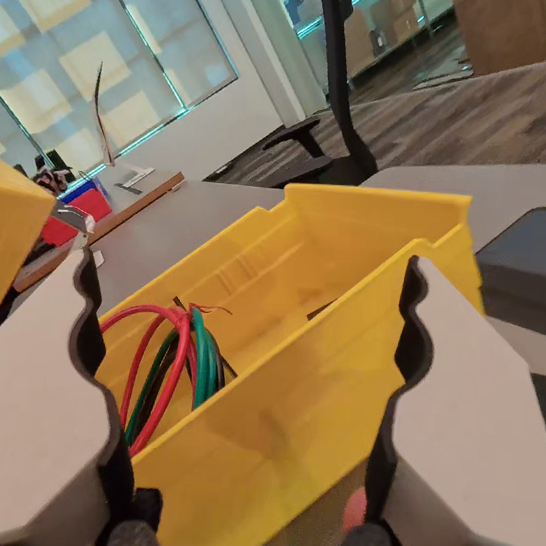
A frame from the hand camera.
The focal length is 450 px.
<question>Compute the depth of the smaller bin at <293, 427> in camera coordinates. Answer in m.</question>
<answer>Maybe 0.225 m.</answer>
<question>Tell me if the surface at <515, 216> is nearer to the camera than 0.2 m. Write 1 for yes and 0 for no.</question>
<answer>0</answer>
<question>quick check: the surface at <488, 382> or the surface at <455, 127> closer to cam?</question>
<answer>The surface at <488, 382> is closest.</answer>
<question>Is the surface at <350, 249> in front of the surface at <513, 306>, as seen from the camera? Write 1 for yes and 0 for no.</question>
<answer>0</answer>
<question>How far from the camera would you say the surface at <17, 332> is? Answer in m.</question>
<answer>Roughly 0.091 m from the viewpoint.</answer>
